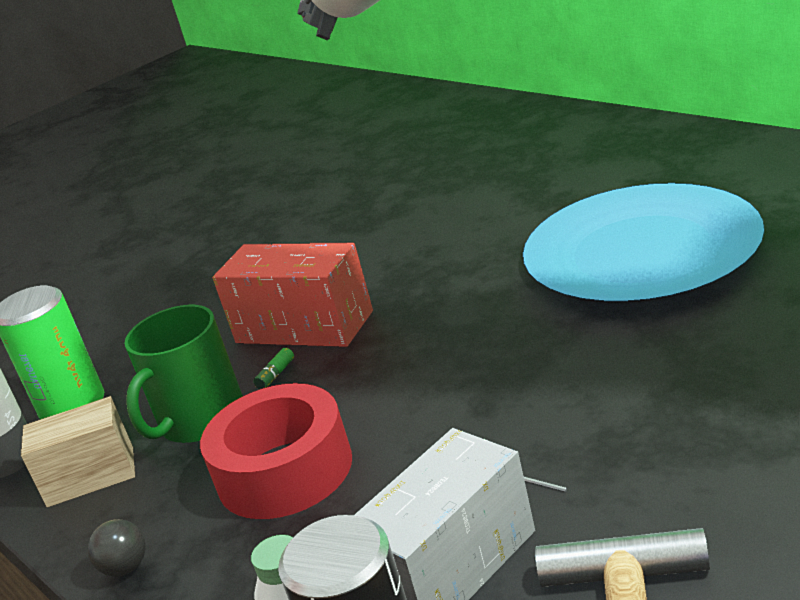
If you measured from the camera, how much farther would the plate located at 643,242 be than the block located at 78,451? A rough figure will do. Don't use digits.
Seventeen centimetres
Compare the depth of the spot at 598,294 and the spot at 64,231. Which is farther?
The spot at 64,231
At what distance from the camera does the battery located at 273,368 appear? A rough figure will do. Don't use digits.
One hundred five centimetres
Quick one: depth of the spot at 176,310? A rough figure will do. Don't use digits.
One hundred two centimetres
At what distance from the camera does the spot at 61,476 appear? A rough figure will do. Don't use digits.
Ninety-five centimetres
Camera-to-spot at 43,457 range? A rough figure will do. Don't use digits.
Ninety-four centimetres
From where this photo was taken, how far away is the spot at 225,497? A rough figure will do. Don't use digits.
Eighty-nine centimetres
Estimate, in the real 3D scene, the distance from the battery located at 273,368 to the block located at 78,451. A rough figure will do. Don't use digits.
Twenty centimetres
